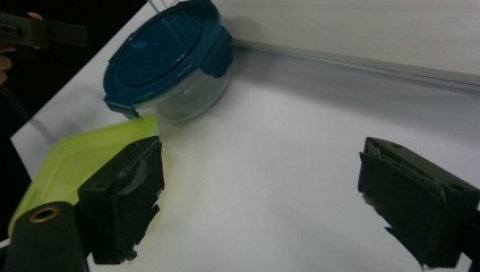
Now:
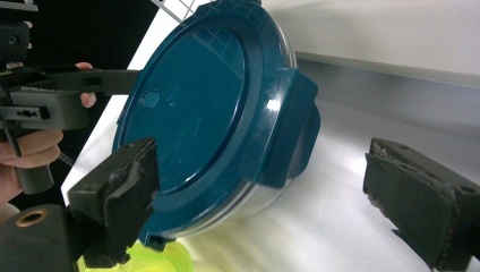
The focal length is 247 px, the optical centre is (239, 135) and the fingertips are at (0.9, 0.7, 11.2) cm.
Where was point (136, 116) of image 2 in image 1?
[127, 53]
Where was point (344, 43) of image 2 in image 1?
[254, 36]
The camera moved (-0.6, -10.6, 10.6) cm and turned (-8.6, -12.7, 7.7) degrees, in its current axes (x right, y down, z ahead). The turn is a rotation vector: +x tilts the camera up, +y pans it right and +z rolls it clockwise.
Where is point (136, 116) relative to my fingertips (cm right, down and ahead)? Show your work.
Match in image 1: (127, 53)
Lens distortion: small
Corrected for the turn = (127, 53) rotated by (8.6, 12.7, -7.7) degrees = (172, 30)
Shift in y = 30 − 116 = -86 px
Pixels from centre = 30 − 135 = -105 px
Depth = (focal length × move down − pixels from centre × move ahead) / shift = (247 × (-10.6) − (-105) × 10.6) / (-86) = (-2618.2 − (-1113)) / (-86) = -1505.2 / (-86) = 17.5 cm
Right of the camera = (x − centre x) × depth / focal length = (136 − 239) × 17.5 / 247 = -7.3 cm
Down from the camera = (y − centre y) × depth / focal length = (116 − 135) × 17.5 / 247 = -1.3 cm
From the fingertips = (right, down, depth) − fingertips = (-7.3, -1.3, 17.5) − (0.9, 0.7, 11.2) = (-8.2, -2.0, 6.3) cm
Between the fingers? no
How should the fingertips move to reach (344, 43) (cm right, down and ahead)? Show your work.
Match in image 1: (254, 36)
Lens distortion: small
Corrected for the turn = (254, 36) rotated by (8.6, 12.7, -7.7) degrees = (296, -20)
Shift in y = -20 − 43 = -63 px
Pixels from centre = -20 − 135 = -155 px
Depth = (focal length × move down − pixels from centre × move ahead) / shift = (247 × (-10.6) − (-155) × 10.6) / (-63) = (-2618.2 − (-1643)) / (-63) = -975.2 / (-63) = 15.5 cm
Right of the camera = (x − centre x) × depth / focal length = (344 − 239) × 15.5 / 247 = 6.6 cm
Down from the camera = (y − centre y) × depth / focal length = (43 − 135) × 15.5 / 247 = -5.8 cm
From the fingertips = (right, down, depth) − fingertips = (6.6, -5.8, 15.5) − (0.9, 0.7, 11.2) = (5.7, -6.5, 4.3) cm
Between the fingers? no
